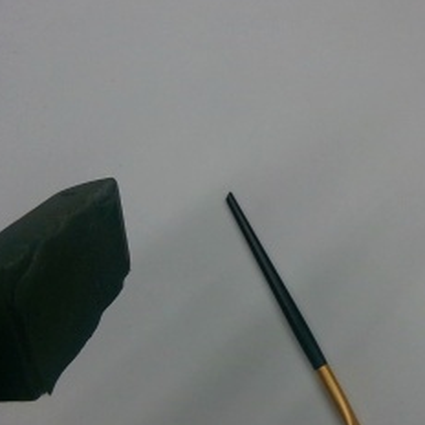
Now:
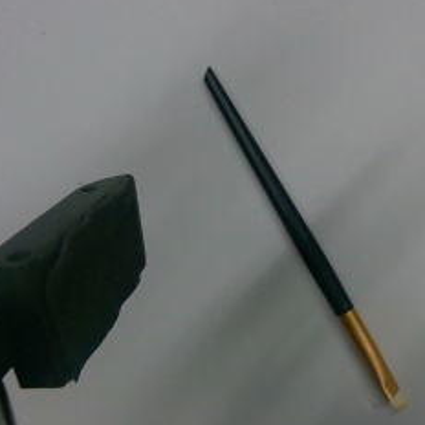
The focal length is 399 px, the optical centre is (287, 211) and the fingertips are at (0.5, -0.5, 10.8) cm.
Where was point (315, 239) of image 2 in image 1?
[296, 305]
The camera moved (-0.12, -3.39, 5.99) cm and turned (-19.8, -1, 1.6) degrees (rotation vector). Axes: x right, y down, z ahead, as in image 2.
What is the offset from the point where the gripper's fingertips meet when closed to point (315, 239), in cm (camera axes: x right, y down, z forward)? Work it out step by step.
Match in image 1: (296, 305)
Lens distortion: small
Without the rotation = (296, 305) rotated by (19.8, 1, -1.6) degrees = (303, 165)
Parallax in y = 165 - 239 = -74 px
Pixels from centre = 165 - 211 = -46 px
Depth = (focal length * move down - pixels from centre * move ahead) / parallax = (399 * (-3.39) - (-46) * 5.99) / (-74) = (-1352.61 - (-275.54)) / (-74) = -1077.07 / (-74) = 14.6 cm
Right of the camera = (x - centre x) * depth / focal length = (315 - 287) * 14.6 / 399 = 1.0 cm
Down from the camera = (y - centre y) * depth / focal length = (239 - 211) * 14.6 / 399 = 1.0 cm
Offset = (right, down, depth) - fingertips = (1.0, 1.0, 14.6) - (0.5, -0.5, 10.8) = (0.5, 1.5, 3.8) cm
Would closing now pinch that exact spot? no
